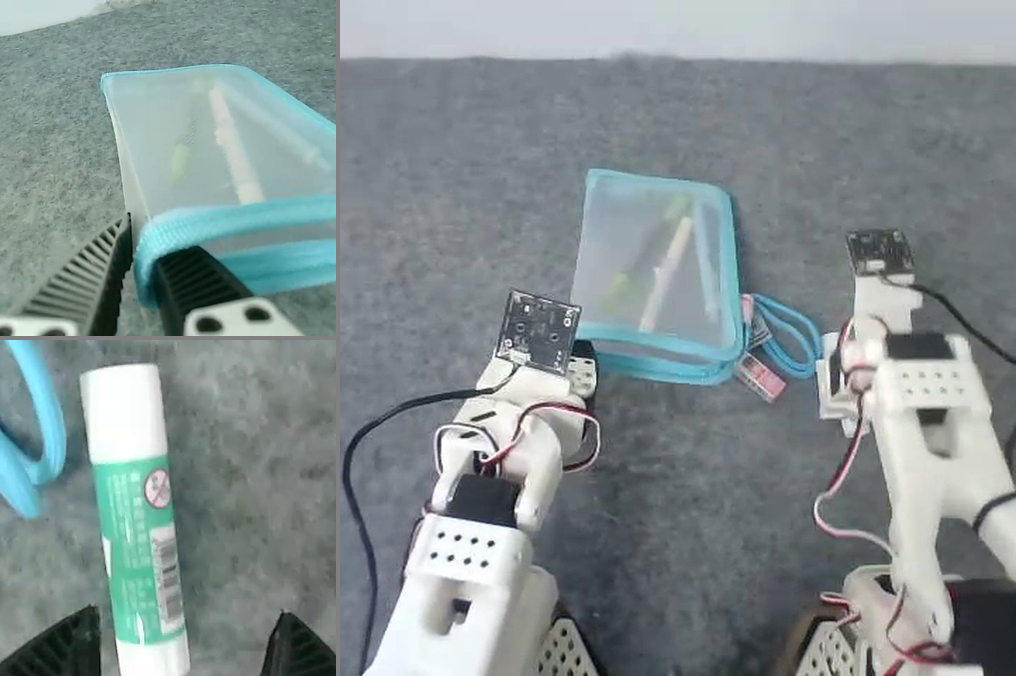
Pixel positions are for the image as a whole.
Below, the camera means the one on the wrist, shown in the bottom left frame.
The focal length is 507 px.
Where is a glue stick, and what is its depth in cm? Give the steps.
Pixel: (138, 547)
Endpoints: (101, 530), (174, 522)
Apparent size = sqrt((174 - 101)**2 + (530 - 522)**2) = 73 px
Actual size ~ 2.0 cm
Distance = focal length * actual size / apparent size = 507 * 2.0 / 73 = 13.9 cm
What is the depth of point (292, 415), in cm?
14.2
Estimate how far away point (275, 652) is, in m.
0.121
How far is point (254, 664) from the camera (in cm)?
15.6
